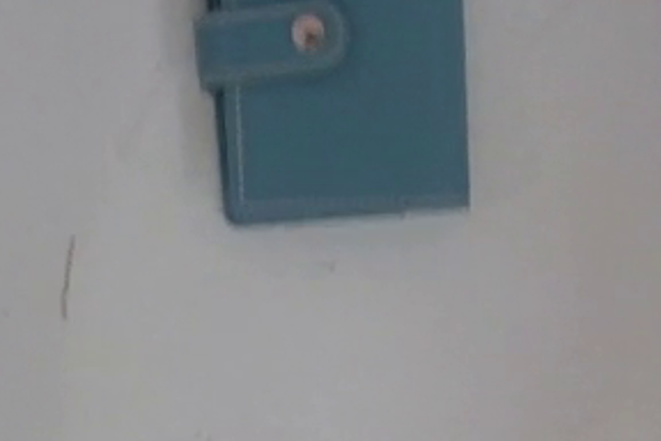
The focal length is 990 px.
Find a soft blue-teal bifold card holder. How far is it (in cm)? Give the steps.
Position in the image: (333, 21)
Opposite edges: (198, 40), (462, 29)
Span in the image = sqrt((462 - 198)^2 + (40 - 29)^2) = 264 px
Actual span ≈ 7.8 cm
Depth = focal length * actual span / span in the image = 990 * 7.8 / 264 = 29.2 cm
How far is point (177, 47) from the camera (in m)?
0.310
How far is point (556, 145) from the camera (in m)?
0.318
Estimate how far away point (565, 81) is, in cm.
31.6
